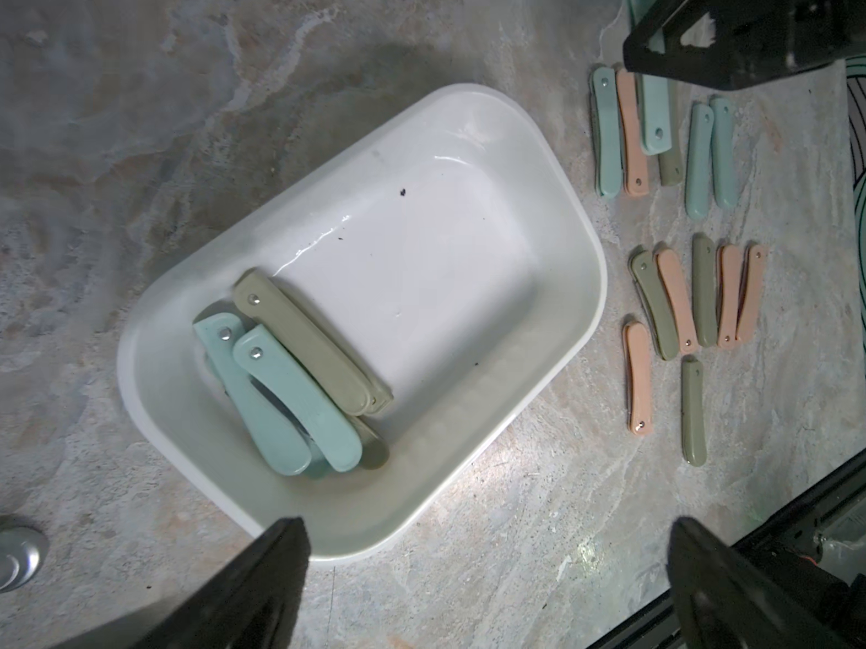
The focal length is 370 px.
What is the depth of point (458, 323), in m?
0.272
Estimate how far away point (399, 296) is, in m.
0.254
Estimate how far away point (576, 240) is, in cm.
25.4
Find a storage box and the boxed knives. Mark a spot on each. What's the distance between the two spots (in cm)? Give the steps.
Storage box: pixel (448, 245), depth ≈ 26.6 cm
Boxed knives: pixel (309, 343), depth ≈ 22.0 cm
Difference across the image ≈ 10.0 cm
Depth difference = 26.6 - 22.0 = 4.6 cm
Distance = sqrt(difference across the image^2 + depth difference^2) = sqrt(10.0^2 + 4.6^2) = 11.0 cm
